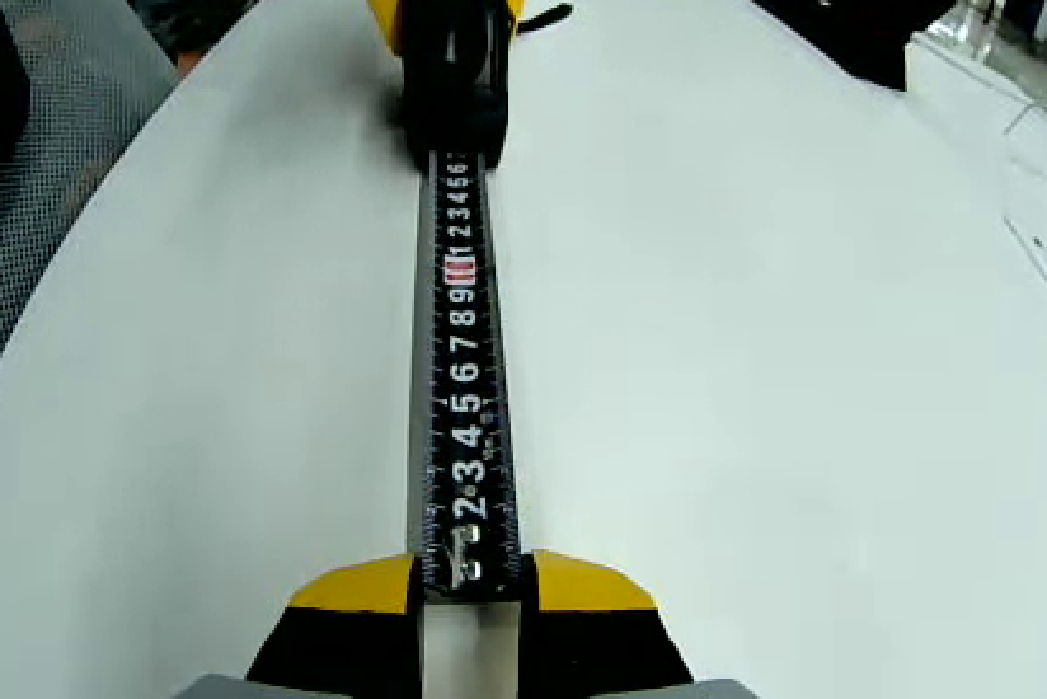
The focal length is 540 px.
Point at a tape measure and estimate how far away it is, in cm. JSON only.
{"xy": [471, 489], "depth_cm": 12.5}
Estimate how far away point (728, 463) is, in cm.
14.4
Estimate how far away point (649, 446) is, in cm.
15.0
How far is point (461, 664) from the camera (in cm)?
10.9
